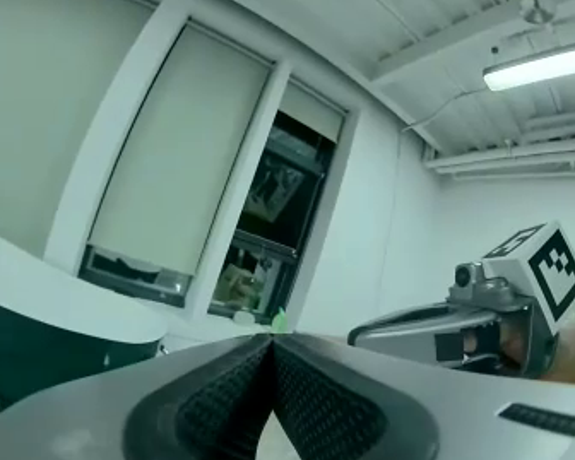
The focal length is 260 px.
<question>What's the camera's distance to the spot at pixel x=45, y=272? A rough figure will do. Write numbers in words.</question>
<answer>one hundred seven centimetres</answer>
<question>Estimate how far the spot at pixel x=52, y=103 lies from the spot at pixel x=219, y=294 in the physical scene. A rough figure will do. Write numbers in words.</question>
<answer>one hundred eighty-six centimetres</answer>
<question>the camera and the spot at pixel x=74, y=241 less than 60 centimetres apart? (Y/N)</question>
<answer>N</answer>
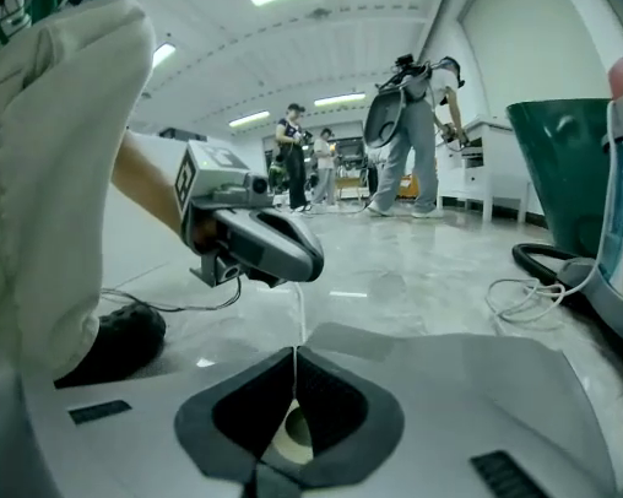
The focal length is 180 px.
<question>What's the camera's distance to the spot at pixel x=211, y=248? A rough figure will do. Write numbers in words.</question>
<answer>eighteen centimetres</answer>
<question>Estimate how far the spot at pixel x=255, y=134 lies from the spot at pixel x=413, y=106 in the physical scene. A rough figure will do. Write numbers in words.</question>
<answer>five hundred eighteen centimetres</answer>
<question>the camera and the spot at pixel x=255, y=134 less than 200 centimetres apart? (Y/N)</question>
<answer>N</answer>
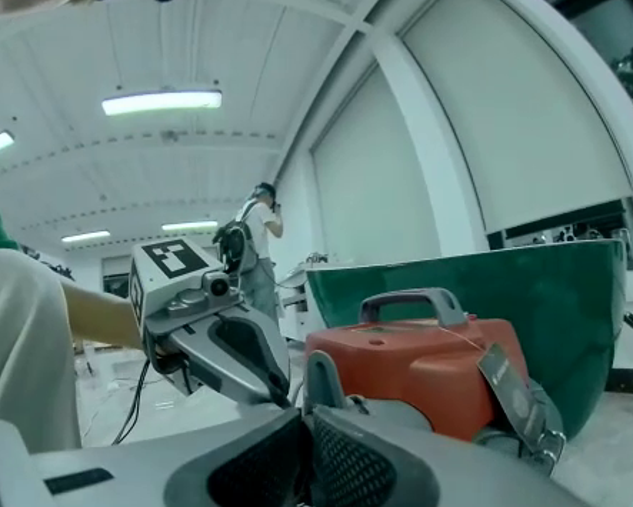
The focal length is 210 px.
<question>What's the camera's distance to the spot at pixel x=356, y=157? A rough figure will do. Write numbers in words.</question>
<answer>two hundred nine centimetres</answer>
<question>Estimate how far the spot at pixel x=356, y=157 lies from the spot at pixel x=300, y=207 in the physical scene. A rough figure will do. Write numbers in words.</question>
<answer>one hundred one centimetres</answer>
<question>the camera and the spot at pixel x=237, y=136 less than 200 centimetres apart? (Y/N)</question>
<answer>N</answer>
